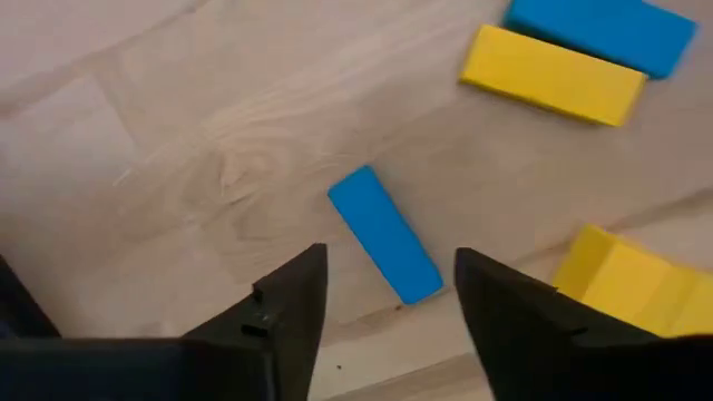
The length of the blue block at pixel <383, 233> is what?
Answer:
It measures roughly 0.077m.
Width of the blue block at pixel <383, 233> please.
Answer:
0.026m, roughly.
